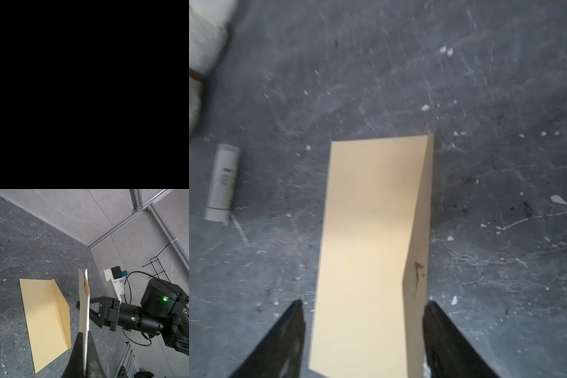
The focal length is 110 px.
- Distance of the surface at (108, 214) from the lens? Round it.
- approx. 66 cm
- Distance of the surface at (63, 197) from the lens? Round it.
- approx. 44 cm
- Distance of the yellow-tan envelope at pixel (44, 313) from the lens? Round it.
- approx. 31 cm
- Distance of the surface at (22, 312) from the lens? Round it.
- approx. 26 cm
- Distance of the surface at (142, 213) from the lens? Round it.
- approx. 73 cm
- Distance of the surface at (139, 358) from the lens? Round it.
- approx. 74 cm
